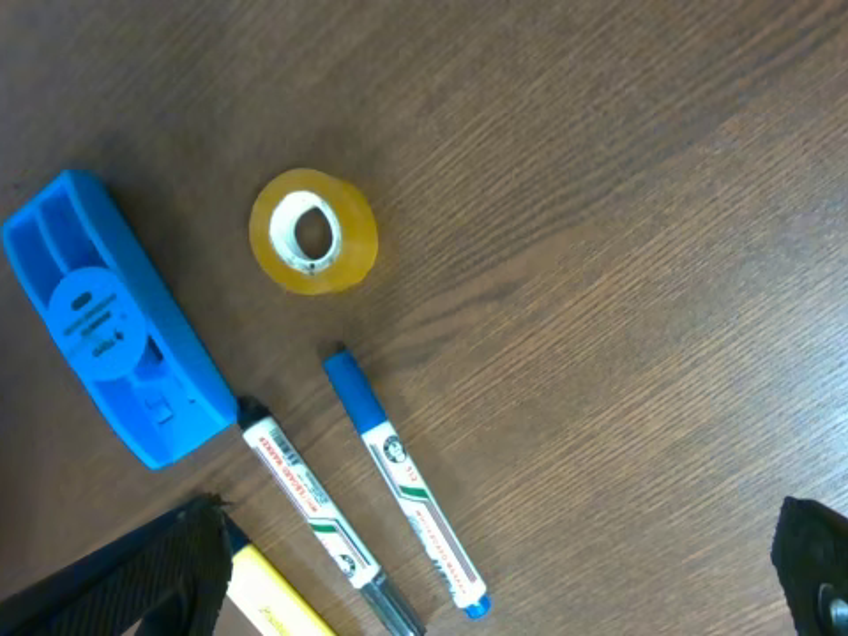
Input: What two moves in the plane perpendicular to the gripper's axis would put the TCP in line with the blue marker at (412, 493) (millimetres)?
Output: Left by 44 mm, then down by 113 mm.
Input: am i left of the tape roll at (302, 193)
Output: No.
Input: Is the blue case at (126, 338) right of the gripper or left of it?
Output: Left.
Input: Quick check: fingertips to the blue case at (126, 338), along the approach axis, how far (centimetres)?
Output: 16.6 cm.
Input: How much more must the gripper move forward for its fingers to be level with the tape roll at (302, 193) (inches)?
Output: 7.2 in.
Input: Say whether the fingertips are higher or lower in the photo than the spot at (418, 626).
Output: Higher.
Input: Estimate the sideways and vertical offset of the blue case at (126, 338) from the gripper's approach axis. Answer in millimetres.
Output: Left by 180 mm, then down by 50 mm.
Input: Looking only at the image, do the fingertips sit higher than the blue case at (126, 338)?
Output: No.
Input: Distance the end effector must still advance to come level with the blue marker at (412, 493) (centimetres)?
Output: 13.4 cm.
